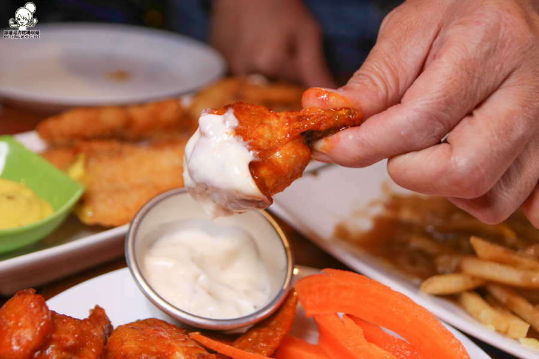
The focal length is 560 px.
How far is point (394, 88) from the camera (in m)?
0.20
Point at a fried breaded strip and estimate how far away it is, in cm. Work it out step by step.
Location: (117, 122)
Endpoints: (36, 128), (194, 120)
Size in the image = sqrt((194 - 36)^2 + (128 - 120)^2) = 158 px
True size: about 9.9 cm
Depth = focal length * true size / size in the image = 560 * 9.9 / 158 = 35.1 cm
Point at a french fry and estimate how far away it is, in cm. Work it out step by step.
Location: (493, 315)
Endpoints: (459, 296), (526, 334)
Size in the image = sqrt((526 - 459)^2 + (334 - 296)^2) = 77 px
True size: about 3.1 cm
Depth = focal length * true size / size in the image = 560 * 3.1 / 77 = 22.5 cm
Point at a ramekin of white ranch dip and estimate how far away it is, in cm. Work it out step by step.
Location: (208, 262)
Endpoints: (126, 235), (289, 289)
Size in the image = sqrt((289 - 126)^2 + (289 - 235)^2) = 172 px
True size: about 6.9 cm
Depth = focal length * true size / size in the image = 560 * 6.9 / 172 = 22.5 cm
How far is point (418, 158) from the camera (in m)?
0.19
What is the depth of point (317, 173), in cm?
31.9
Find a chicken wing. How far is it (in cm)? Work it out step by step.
Location: (255, 151)
Endpoints: (185, 185), (359, 110)
Size in the image = sqrt((359 - 185)^2 + (185 - 110)^2) = 189 px
True size: about 6.4 cm
Depth = focal length * true size / size in the image = 560 * 6.4 / 189 = 19.0 cm
